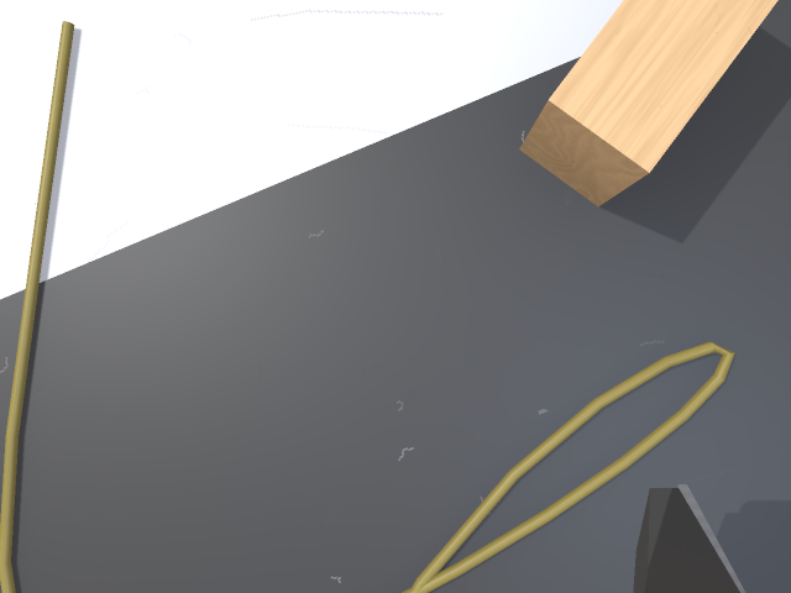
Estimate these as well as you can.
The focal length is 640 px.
- left-right and up-down from the gripper's centerline to the point at <282, 52>: 94 millimetres left, 54 millimetres up
- the point at <494, 387> lateral displacement from the jaws: 28 millimetres left
- distance, fingertips to the block: 100 millimetres
- the point at <63, 420> left/right of gripper: left
